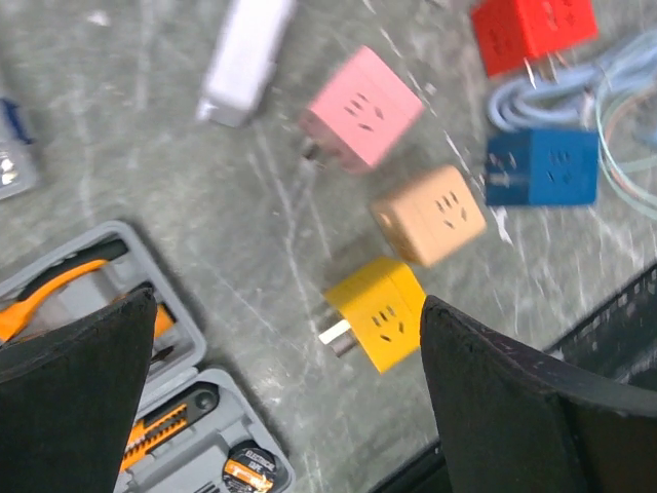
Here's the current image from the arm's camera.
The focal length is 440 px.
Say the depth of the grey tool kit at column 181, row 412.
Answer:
32.4 cm
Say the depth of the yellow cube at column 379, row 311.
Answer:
31.3 cm
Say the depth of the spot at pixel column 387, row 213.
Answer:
32.8 cm
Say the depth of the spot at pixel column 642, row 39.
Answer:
37.5 cm
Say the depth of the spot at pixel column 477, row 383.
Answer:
9.9 cm
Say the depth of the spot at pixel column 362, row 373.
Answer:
37.7 cm
